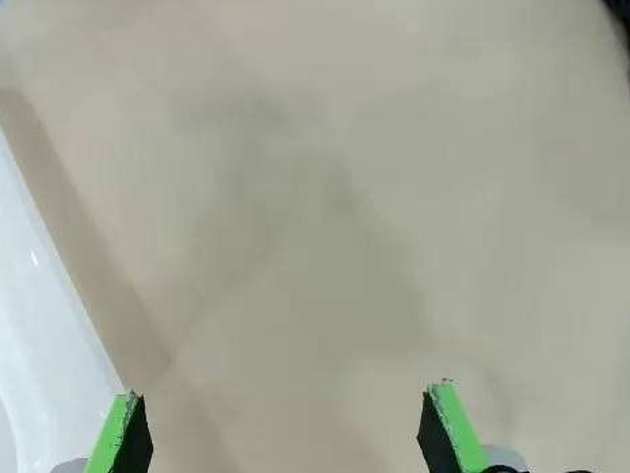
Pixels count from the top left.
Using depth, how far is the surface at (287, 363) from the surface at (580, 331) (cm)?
15.5 centimeters
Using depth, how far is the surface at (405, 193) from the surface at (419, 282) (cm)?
4.6 centimeters
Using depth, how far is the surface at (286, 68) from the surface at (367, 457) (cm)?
21.2 centimeters
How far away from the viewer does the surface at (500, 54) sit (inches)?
10.2 inches
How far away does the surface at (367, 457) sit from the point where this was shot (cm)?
22.6 centimeters
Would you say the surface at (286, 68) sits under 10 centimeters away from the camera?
no
